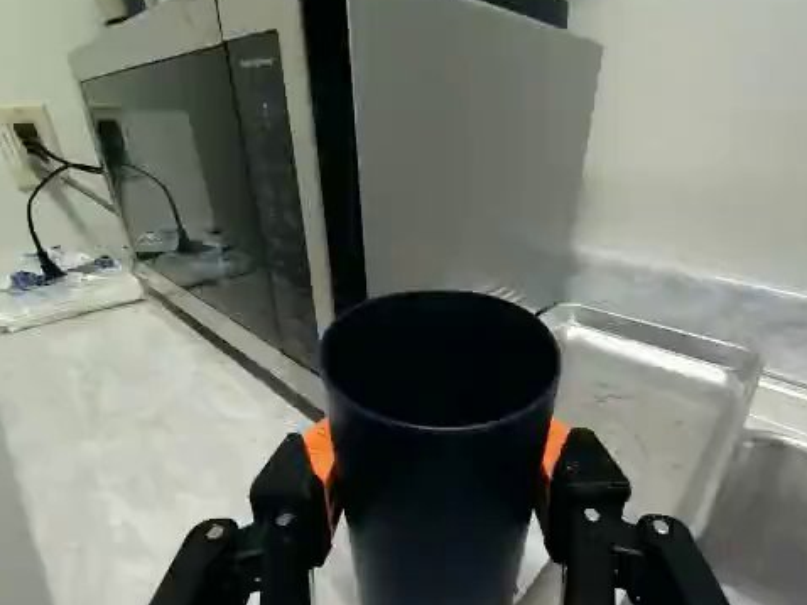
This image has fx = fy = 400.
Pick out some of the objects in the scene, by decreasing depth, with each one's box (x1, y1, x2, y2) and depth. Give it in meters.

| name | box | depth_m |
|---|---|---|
| black power plug | [12, 122, 42, 154] | 0.494 |
| metal tray | [540, 302, 761, 532] | 0.389 |

